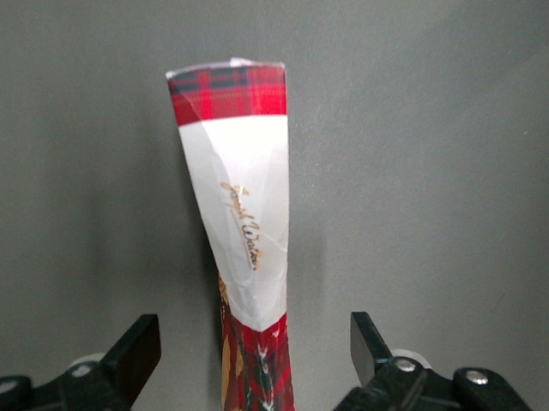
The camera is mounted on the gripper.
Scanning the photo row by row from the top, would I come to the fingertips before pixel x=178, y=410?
Yes
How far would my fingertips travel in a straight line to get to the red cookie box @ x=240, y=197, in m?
Approximately 0.074 m
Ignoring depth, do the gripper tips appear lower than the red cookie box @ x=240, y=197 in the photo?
Yes
